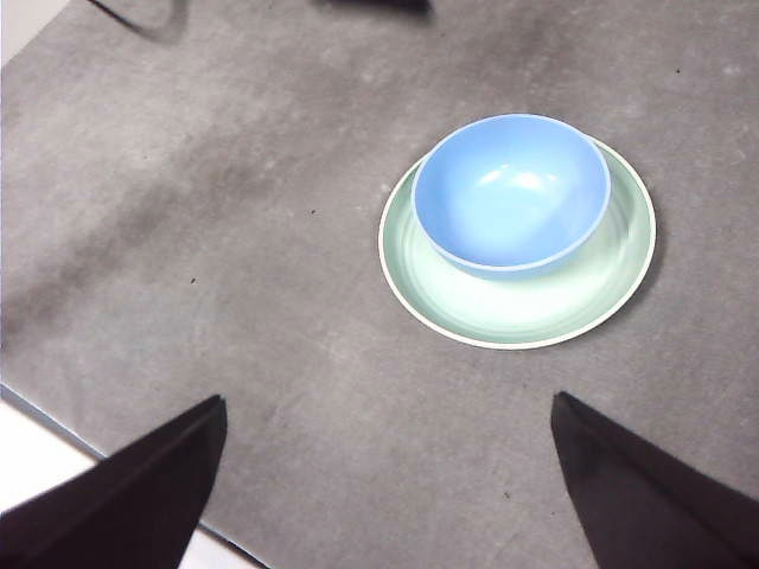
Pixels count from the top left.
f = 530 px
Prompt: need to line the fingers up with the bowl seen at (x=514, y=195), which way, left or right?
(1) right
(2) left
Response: (1) right

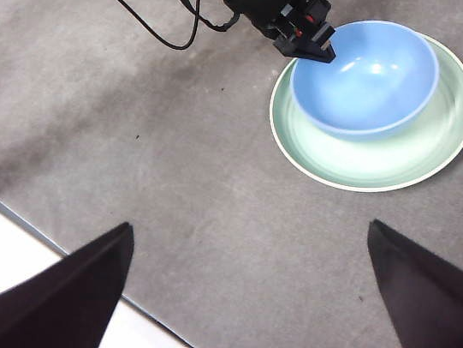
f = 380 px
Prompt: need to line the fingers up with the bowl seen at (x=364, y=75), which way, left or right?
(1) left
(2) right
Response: (2) right

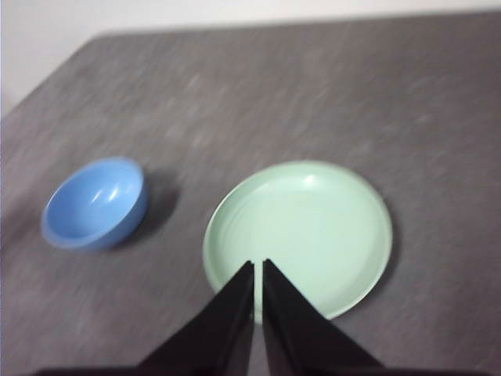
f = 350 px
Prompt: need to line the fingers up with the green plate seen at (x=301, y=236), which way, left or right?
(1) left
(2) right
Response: (2) right

